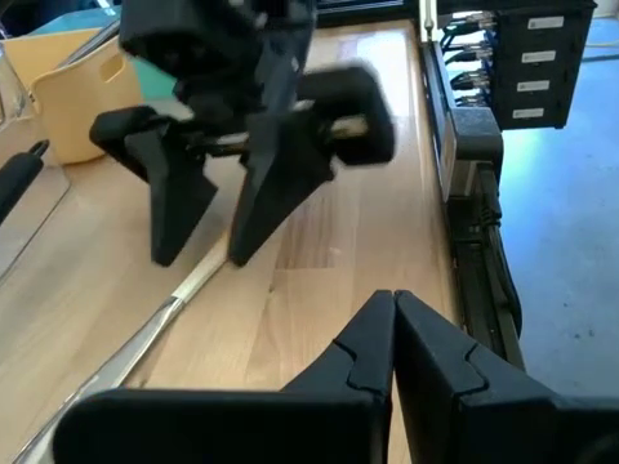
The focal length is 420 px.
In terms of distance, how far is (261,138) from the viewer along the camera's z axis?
0.22 m

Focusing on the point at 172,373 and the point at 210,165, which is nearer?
the point at 172,373

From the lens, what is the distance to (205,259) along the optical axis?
10.53 inches

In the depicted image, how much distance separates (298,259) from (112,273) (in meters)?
0.12

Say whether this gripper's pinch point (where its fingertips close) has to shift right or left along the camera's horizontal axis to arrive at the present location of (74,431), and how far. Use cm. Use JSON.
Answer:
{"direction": "left", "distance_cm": 4.1}

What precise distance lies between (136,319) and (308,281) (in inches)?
3.87

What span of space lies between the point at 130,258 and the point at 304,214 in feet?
0.38

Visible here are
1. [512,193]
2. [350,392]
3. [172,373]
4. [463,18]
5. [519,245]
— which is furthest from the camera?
[512,193]

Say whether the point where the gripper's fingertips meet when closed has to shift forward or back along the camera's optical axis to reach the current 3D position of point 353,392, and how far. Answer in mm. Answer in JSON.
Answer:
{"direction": "back", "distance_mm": 50}

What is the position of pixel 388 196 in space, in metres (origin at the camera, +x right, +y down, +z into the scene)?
(0.055, -0.025, 0.286)

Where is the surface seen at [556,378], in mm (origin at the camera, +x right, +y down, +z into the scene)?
(622, 369, 984)

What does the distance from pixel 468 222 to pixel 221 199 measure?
17.9cm

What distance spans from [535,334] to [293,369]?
3.625 feet

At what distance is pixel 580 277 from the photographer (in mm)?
1187

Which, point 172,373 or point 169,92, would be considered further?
point 169,92

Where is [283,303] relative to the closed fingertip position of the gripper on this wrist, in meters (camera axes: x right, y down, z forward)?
(-0.035, 0.019, 0.122)

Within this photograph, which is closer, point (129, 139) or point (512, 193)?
point (129, 139)

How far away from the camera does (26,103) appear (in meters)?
0.35

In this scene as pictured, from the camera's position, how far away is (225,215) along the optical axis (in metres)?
0.30

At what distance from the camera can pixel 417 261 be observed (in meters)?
0.24

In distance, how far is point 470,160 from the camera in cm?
21.8

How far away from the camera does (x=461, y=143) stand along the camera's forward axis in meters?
0.22

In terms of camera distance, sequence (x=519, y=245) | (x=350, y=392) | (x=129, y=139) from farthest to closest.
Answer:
(x=519, y=245) → (x=129, y=139) → (x=350, y=392)

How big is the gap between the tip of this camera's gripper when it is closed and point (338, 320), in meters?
0.11

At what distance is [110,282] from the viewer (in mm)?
268

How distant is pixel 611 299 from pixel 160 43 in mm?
1340

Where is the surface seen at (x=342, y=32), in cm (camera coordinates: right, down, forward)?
(4.7, -27.9, 58.2)
